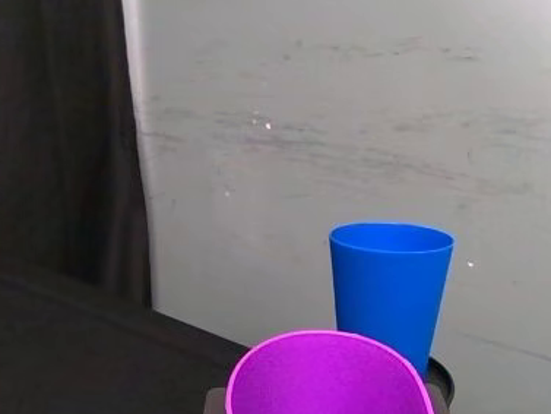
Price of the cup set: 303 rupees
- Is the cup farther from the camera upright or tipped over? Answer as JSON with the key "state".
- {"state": "upright"}
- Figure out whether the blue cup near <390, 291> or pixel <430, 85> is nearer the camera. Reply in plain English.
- The blue cup near <390, 291> is the nearer one.
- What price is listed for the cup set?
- 303 rupees
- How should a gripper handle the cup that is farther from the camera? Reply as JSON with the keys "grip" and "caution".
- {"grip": "close gently around the sides of the cup, below the rim", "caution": "avoid bumping the nearer cup that partly blocks it"}
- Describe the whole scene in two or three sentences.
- A bright purple cup sits at the bottom of the view, with a blue cup standing just behind it to the right. Behind them is a grey wall marked with scuffs and small white chips. Dark fabric hangs on the left, above a black surface.
